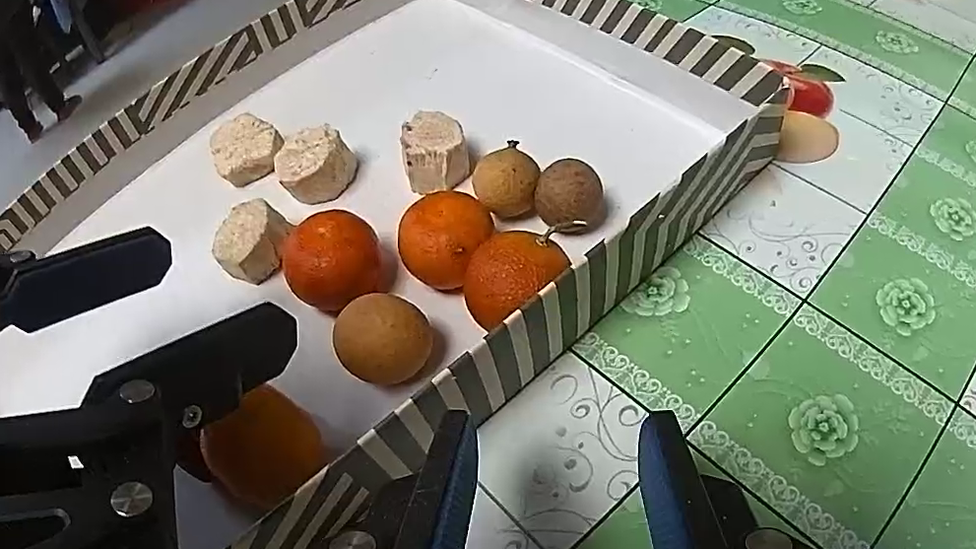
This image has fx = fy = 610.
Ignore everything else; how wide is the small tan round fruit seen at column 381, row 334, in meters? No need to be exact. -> 0.03 meters, roughly.
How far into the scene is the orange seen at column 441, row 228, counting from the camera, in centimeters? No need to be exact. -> Roughly 18 centimeters.
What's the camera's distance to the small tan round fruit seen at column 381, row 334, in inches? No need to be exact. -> Around 6 inches.
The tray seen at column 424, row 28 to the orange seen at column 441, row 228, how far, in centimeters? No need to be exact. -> Just about 17 centimeters.
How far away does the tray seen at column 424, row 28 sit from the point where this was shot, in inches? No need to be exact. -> It's roughly 12 inches from the lens.
